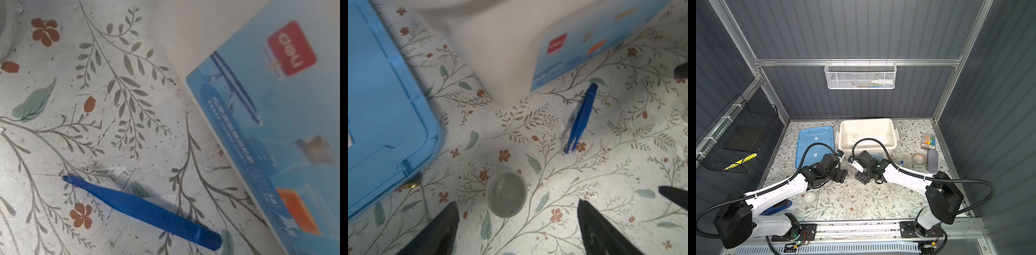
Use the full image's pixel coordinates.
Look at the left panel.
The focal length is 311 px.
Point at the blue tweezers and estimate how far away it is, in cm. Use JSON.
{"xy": [142, 211], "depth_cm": 17.9}
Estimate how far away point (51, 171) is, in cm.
18.1
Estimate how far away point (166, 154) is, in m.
0.198
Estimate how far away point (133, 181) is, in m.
0.192
